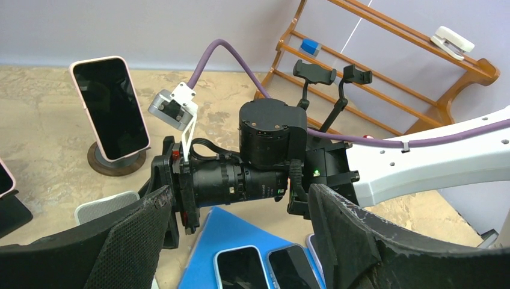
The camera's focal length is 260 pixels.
To line up with the phone stand at (126,165), the gripper must shift left.
Laterally, the blue folder lies away from the gripper tips by 40 mm to the left.
For the fingertips to be even with the blue folder, the arm must advance 100 mm.
